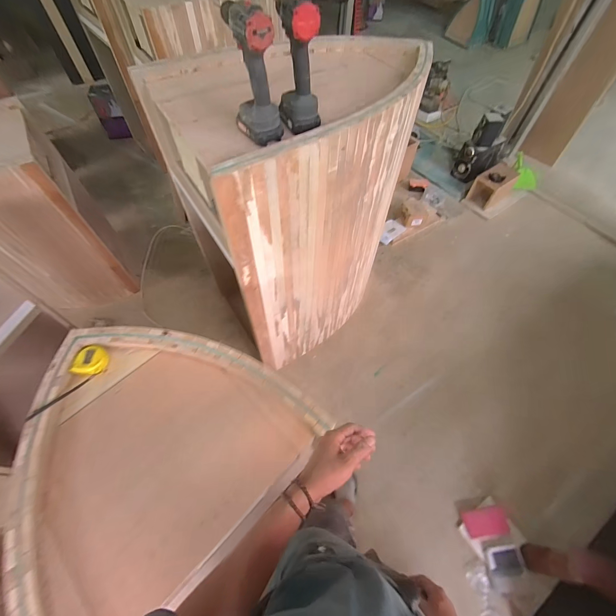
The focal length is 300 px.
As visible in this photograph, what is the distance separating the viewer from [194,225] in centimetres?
143.3

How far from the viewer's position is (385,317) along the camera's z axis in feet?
6.493

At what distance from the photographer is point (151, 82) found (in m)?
0.910

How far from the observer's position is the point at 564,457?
132.2 cm

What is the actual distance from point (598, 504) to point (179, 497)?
162.8 centimetres

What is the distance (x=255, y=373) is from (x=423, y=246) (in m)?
2.205

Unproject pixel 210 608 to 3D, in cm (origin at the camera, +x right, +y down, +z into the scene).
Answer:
(-11.0, 33.9, 33.5)

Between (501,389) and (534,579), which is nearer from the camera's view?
(534,579)

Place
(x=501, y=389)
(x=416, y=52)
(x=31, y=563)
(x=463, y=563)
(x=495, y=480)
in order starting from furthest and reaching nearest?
(x=501, y=389), (x=495, y=480), (x=463, y=563), (x=416, y=52), (x=31, y=563)

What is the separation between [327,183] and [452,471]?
4.650 feet

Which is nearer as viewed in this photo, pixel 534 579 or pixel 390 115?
pixel 390 115

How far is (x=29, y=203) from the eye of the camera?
4.536 feet

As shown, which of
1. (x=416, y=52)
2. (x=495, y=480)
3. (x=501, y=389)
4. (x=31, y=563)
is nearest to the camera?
(x=31, y=563)

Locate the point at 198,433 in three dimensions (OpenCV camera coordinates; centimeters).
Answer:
(-25.2, 28.8, 68.6)

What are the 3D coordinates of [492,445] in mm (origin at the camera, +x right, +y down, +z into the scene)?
(888, 664, 1436)

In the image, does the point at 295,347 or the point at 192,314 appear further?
the point at 192,314

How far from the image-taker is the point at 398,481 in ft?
4.638

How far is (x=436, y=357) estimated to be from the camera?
192.1 centimetres

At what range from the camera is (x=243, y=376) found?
0.720 meters

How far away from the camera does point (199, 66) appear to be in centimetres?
95.8

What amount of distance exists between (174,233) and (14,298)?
1.304 m

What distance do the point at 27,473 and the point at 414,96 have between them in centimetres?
134.5

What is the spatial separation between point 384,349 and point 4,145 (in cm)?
216.7
